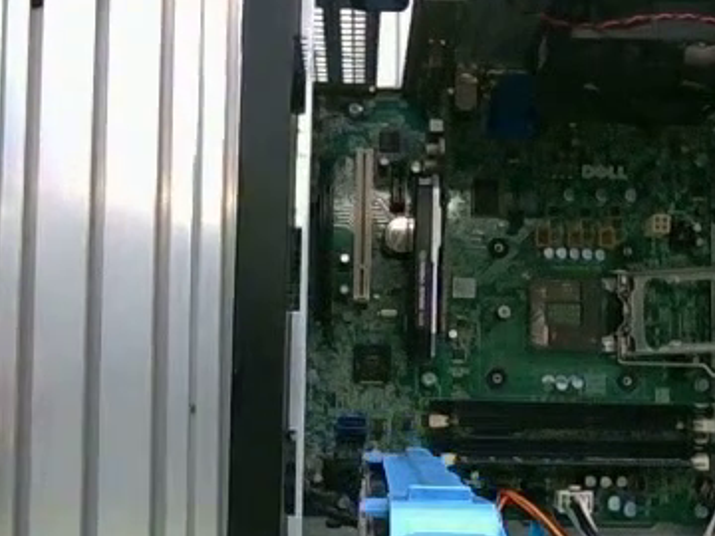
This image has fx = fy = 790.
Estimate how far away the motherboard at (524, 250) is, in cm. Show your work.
Actual size ≈ 21.2 cm
Endpoints: (518, 486), (528, 111)
Size in the image = √((528 − 518)² + (486 − 111)²) = 375 px
Distance = focal length × actual size ÷ size in the image = 790 × 21.2 ÷ 375 = 44.7 cm
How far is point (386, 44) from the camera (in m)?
0.436
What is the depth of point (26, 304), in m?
0.466
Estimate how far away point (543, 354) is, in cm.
45.0
